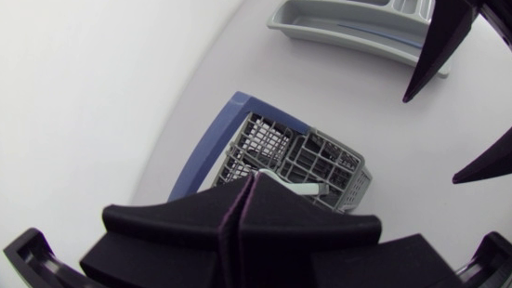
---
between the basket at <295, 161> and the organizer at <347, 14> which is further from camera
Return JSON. {"estimate": "organizer"}
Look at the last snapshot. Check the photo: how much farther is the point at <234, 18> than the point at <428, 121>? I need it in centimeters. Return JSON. {"estimate_cm": 37.2}
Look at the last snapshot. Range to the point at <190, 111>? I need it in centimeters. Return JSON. {"estimate_cm": 56.5}
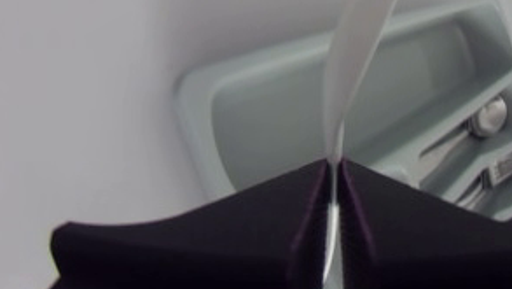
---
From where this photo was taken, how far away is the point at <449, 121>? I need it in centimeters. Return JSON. {"estimate_cm": 26.7}
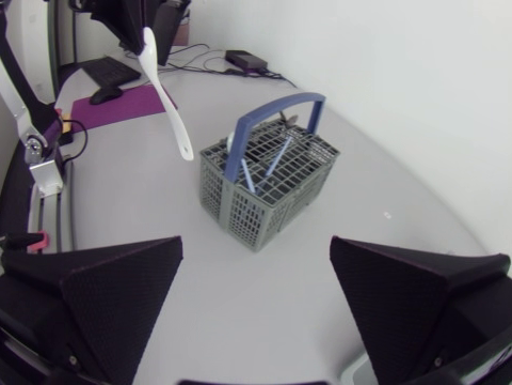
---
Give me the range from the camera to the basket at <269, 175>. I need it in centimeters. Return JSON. {"estimate_cm": 34.5}
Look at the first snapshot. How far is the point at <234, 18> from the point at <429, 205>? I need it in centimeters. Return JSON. {"estimate_cm": 69.8}
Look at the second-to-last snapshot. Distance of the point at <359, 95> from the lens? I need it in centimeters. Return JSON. {"estimate_cm": 29.1}
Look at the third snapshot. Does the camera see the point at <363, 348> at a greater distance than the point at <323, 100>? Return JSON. {"estimate": false}
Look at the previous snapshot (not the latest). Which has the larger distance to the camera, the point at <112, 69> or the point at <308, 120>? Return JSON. {"estimate": "point at <308, 120>"}
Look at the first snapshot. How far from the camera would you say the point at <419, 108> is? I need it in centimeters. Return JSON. {"estimate_cm": 23.3}
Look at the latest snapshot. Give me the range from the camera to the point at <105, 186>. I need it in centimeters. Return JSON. {"estimate_cm": 42.4}
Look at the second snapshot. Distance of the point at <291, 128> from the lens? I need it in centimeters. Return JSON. {"estimate_cm": 25.4}
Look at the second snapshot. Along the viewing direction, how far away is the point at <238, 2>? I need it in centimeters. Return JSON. {"estimate_cm": 24.5}
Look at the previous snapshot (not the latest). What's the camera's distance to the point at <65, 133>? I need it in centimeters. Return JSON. {"estimate_cm": 18.4}
